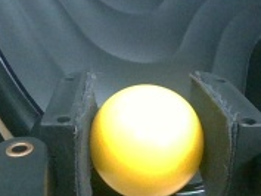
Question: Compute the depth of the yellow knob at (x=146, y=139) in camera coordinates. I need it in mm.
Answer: ~79mm

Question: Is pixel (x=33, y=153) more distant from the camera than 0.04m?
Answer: Yes

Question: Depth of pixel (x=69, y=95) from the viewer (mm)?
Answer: ~87mm

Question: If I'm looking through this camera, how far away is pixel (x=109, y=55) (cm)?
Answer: ~16.4cm

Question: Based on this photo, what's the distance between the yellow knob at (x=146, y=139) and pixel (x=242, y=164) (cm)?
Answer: ~2.3cm

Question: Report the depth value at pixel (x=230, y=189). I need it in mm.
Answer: ~78mm

